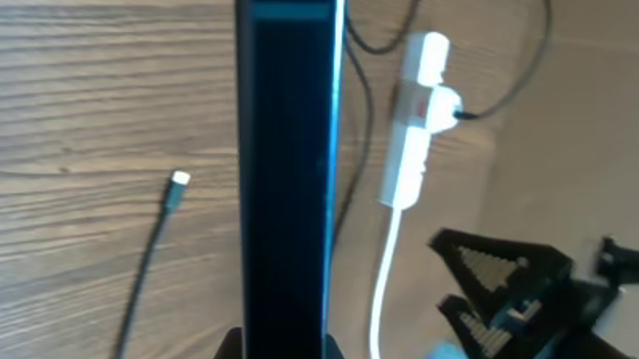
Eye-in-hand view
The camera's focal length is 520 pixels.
### Pixel column 388, row 145 is how far from the camera?
The depth of pixel column 388, row 145 is 61.3 centimetres.

### I need the actual distance from pixel column 103, row 329 to pixel column 435, row 31, not the on-screen one.
The segment joining pixel column 103, row 329 and pixel column 435, row 31 has a length of 48.8 centimetres.

### how far away is pixel column 555, row 82 from the camera in this shot
Pixel column 555, row 82 appears at a camera distance of 87.7 centimetres.

### the depth at pixel column 435, row 31?
The scene depth at pixel column 435, row 31 is 62.8 centimetres.

### What is the depth value of pixel column 569, row 311?
The depth of pixel column 569, row 311 is 34.0 centimetres.

### Does the gap between the lens and pixel column 88, row 351 exceed 10 centimetres?
yes

### Camera-to-pixel column 103, row 329 range?
Pixel column 103, row 329 sits 35.7 centimetres from the camera.

### 60 centimetres — is pixel column 82, row 192 closer than that to the camera?
yes

